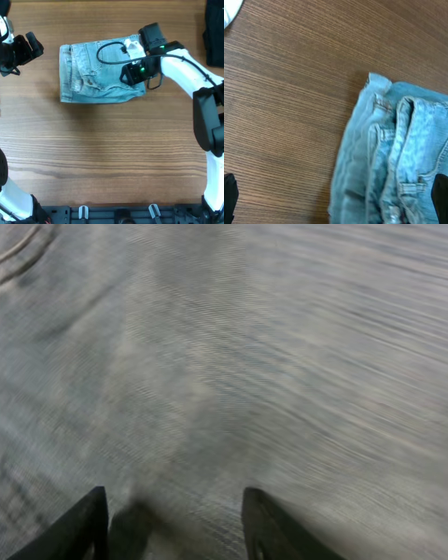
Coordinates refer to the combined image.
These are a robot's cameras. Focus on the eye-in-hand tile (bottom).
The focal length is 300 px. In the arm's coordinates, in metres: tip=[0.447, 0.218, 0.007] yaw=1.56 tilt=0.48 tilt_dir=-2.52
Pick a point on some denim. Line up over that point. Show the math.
Denim: pixel (73, 364)
Going straight down, the gripper lands at: (198, 482)
Offset right in the picture ≈ -0.056 m
Offset up in the picture ≈ 0.044 m
Picture right, in the arm's axes = (cos(yaw), sin(yaw)) = (cos(1.56), sin(1.56)) = (0.011, 1.000)
Picture up, in the arm's axes = (-sin(yaw), cos(yaw)) = (-1.000, 0.011)
Move = offset right × picture right + offset up × picture up = -0.056 × (0.011, 1.000) + 0.044 × (-1.000, 0.011) = (-0.045, -0.056) m
New position = tip + move = (0.447, 0.218) + (-0.045, -0.056) = (0.402, 0.162) m
Distance to move = √((-0.045)² + (-0.056)²) = 0.072 m
Lined up before moving (within 0.02 m)? 0.072 ≥ 0.02, so no
